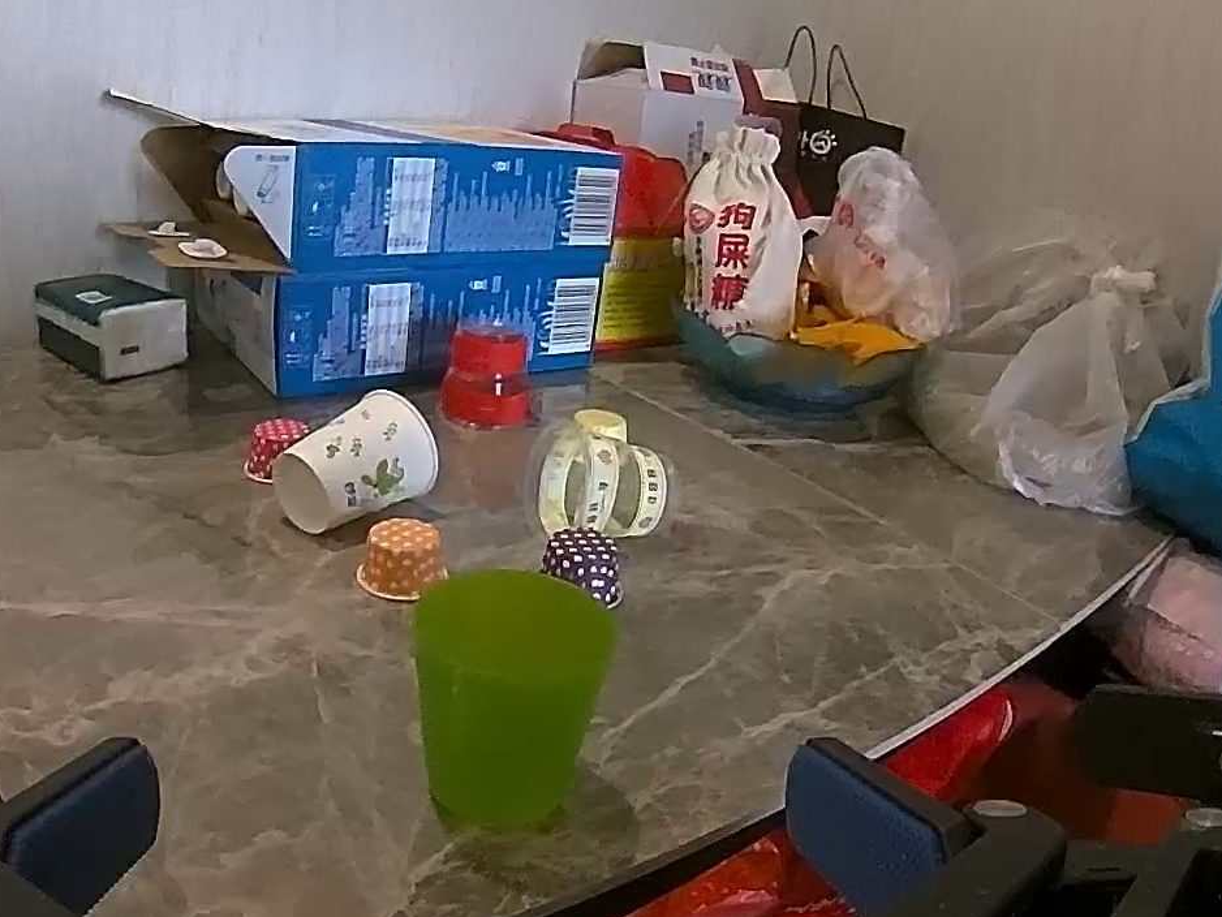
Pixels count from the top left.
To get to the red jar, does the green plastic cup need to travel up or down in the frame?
Up
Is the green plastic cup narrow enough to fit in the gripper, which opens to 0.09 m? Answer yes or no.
Yes
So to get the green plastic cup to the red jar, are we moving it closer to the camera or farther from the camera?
Farther
